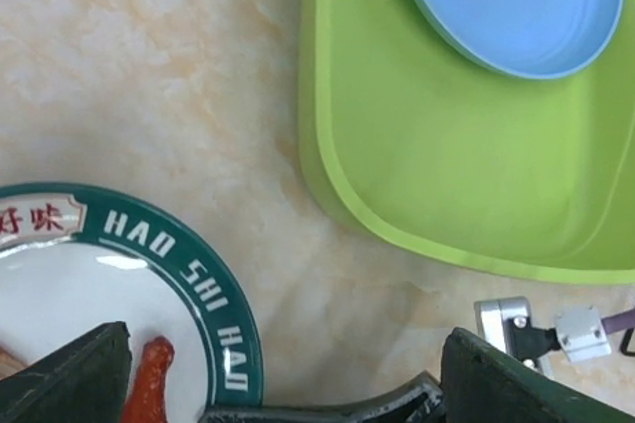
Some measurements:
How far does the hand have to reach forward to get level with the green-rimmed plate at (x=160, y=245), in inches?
4.8in

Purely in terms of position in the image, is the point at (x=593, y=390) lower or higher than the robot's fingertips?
lower

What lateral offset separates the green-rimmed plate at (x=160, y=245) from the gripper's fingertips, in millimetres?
left 61mm

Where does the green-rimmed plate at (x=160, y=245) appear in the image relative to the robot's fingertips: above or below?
above

